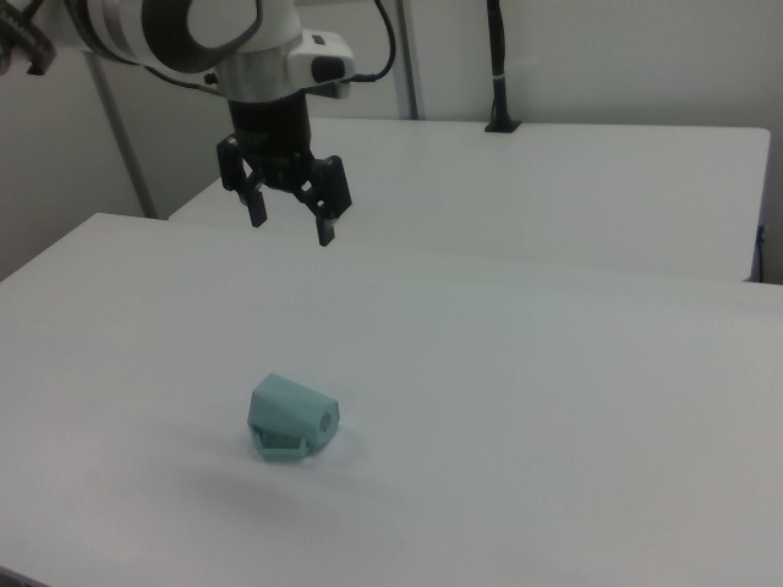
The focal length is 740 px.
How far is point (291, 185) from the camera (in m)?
0.754
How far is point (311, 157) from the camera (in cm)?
74.4
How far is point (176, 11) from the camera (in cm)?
55.2
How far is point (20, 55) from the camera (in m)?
0.585
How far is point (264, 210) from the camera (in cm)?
84.0
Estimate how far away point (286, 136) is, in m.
0.714
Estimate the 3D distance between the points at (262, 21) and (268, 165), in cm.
16.2
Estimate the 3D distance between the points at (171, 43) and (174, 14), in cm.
2.2
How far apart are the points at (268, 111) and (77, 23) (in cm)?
17.5
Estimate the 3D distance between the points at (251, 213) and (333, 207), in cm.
12.1
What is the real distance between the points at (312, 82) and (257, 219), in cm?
19.6
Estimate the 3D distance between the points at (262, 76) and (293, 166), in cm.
10.6
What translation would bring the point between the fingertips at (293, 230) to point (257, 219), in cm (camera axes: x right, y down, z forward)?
-4.1, -1.3, 1.0
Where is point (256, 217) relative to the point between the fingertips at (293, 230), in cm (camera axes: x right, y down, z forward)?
-4.2, -1.6, 0.7
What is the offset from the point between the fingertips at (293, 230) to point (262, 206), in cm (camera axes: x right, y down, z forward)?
-3.6, -2.8, 1.1
